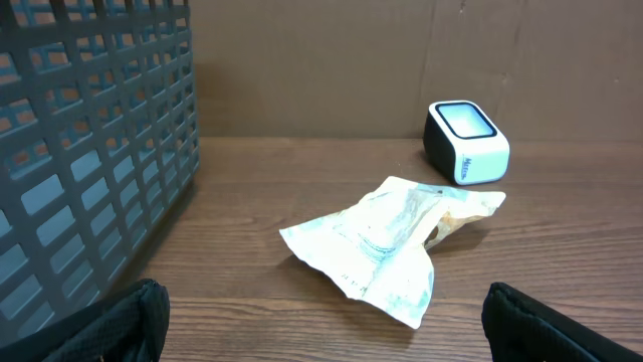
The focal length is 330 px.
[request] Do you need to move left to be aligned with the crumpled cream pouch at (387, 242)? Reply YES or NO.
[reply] NO
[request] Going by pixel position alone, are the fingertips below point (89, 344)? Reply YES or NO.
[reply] NO
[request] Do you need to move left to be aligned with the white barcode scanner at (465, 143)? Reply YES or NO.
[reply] NO
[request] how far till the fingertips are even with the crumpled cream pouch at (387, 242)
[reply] 183mm
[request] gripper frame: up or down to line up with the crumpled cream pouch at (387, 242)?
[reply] down
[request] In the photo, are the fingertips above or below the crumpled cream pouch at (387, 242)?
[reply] below
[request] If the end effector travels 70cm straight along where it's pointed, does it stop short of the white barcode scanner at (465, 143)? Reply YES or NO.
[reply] NO
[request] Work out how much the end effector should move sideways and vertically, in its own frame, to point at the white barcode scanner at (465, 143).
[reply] right: 199mm, then down: 79mm
